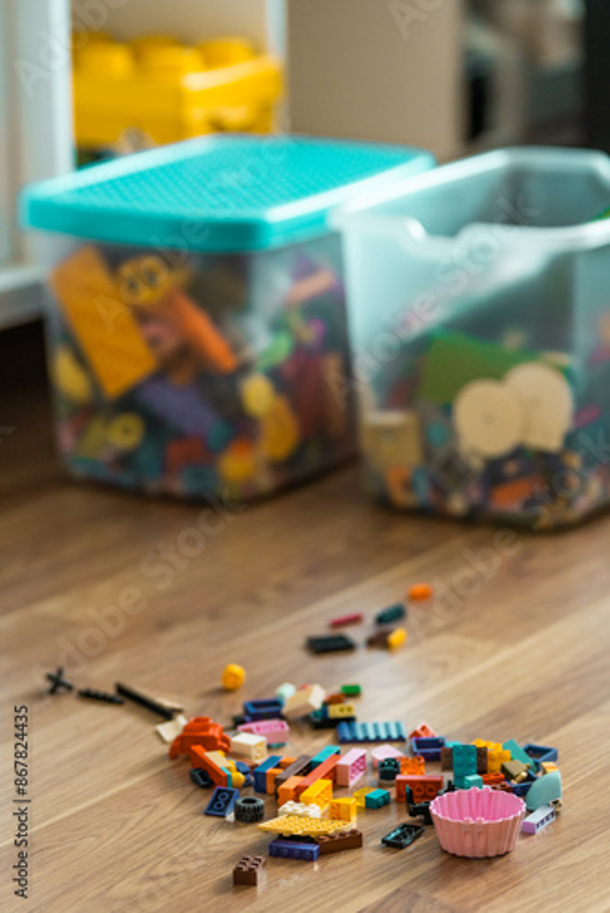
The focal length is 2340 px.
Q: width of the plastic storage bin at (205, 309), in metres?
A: 0.310 m.
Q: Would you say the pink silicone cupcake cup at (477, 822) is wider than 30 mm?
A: Yes.
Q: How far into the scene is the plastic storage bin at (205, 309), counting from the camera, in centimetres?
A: 195.6 cm.
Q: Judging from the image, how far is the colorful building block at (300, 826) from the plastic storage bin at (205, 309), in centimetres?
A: 60.1 cm.
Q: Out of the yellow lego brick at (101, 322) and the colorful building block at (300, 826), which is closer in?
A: The colorful building block.
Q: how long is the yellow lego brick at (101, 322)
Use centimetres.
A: 12.3 cm.
